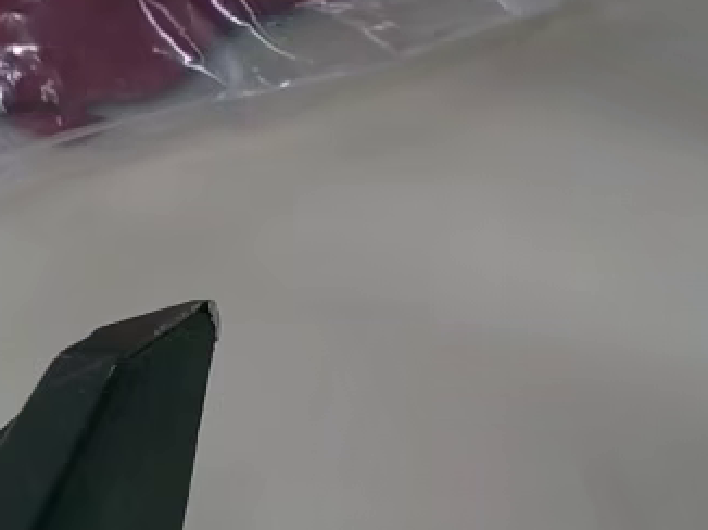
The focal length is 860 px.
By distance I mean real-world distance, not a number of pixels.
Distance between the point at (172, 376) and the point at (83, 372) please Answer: around 1.5cm
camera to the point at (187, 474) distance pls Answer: around 9.4cm
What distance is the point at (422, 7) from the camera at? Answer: around 27.8cm
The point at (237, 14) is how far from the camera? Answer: around 26.3cm
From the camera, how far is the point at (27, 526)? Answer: around 6.2cm
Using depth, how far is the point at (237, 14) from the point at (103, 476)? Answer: around 21.5cm
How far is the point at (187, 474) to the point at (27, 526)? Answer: around 3.3cm
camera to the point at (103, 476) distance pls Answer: around 7.0cm
